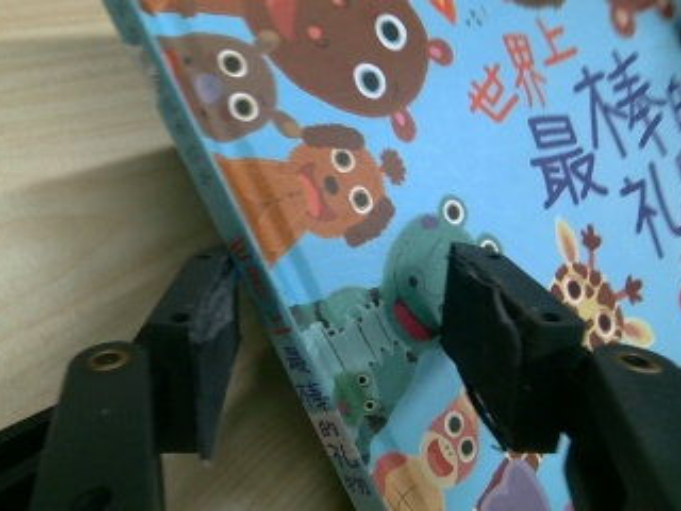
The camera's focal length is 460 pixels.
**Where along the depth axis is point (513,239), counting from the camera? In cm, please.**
12.1

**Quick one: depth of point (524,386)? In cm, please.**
7.2

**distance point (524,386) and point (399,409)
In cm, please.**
3.2

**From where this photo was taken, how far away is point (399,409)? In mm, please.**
97

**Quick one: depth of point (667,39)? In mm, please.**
176

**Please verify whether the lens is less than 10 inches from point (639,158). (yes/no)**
yes

